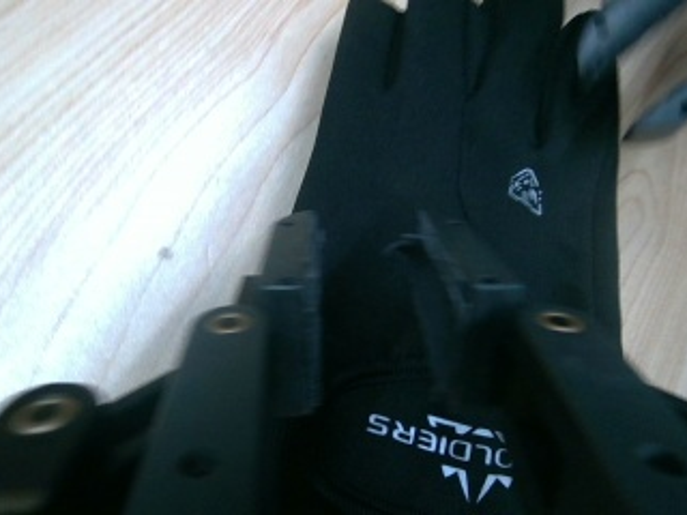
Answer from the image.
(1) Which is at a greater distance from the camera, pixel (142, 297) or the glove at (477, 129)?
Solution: That would be the glove at (477, 129).
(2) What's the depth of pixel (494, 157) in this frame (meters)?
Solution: About 0.156 meters from the camera.
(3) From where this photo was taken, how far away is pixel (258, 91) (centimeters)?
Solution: Looks like 16.1 centimeters.
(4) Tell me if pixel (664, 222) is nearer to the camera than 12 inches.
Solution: yes
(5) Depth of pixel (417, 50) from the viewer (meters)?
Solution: I'd estimate 0.162 meters.
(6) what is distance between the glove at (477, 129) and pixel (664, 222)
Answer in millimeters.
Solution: It's about 79 millimeters.
